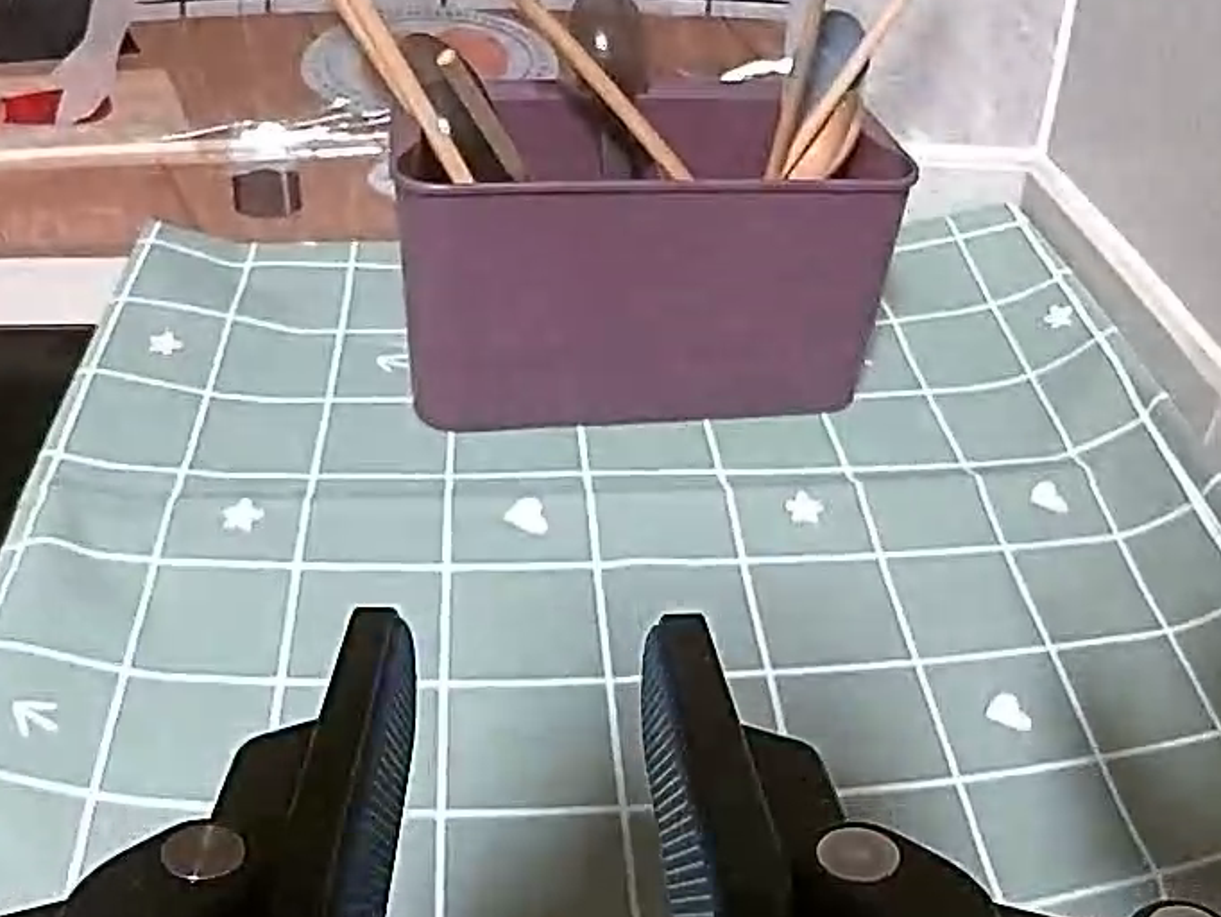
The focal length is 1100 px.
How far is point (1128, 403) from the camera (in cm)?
40.6
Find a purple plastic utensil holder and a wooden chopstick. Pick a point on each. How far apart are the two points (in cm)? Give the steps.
Purple plastic utensil holder: at (580, 294), depth ≈ 39.0 cm
Wooden chopstick: at (570, 51), depth ≈ 38.0 cm
Difference in the image plane ≈ 8.6 cm
Depth difference = 39.0 - 38.0 = 1.0 cm
Straight-line distance = √(difference in the image plane² + depth difference²) = √(8.6² + 1.0²) = 8.7 cm
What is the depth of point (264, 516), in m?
0.376
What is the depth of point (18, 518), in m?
0.363
